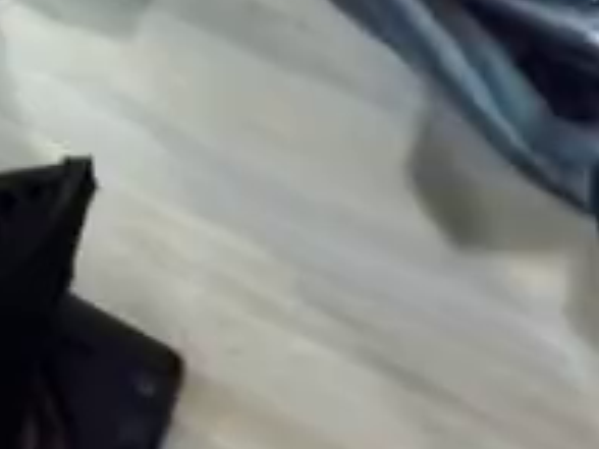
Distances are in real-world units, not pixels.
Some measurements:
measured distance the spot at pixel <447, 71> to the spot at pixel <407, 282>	13 centimetres
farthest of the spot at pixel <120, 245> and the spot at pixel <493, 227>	The spot at pixel <120, 245>
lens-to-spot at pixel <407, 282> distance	44 centimetres
